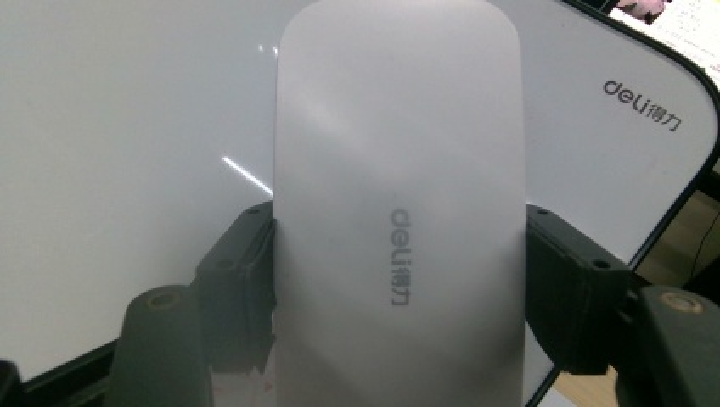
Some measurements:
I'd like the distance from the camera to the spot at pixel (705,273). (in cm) 116cm, roughly.
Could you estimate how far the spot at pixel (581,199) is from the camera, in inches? Its depth is about 5in.
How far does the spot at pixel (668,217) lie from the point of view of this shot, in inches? The camera is 5in from the spot at pixel (668,217).
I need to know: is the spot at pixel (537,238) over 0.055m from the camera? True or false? True.
